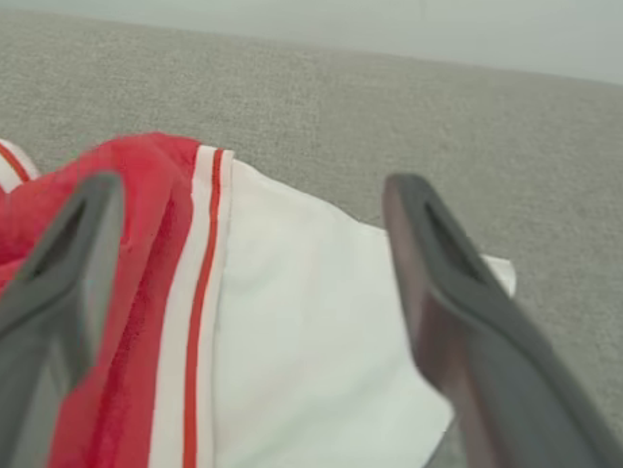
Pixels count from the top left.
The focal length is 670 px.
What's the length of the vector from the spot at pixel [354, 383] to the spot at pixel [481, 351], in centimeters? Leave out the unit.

14.9

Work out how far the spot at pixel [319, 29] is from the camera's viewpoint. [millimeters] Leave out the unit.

553

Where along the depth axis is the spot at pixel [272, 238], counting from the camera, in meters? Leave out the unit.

0.261

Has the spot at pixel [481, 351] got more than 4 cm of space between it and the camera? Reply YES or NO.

YES

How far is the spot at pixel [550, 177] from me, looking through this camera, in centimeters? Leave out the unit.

32.7

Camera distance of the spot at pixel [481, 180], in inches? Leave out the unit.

12.4

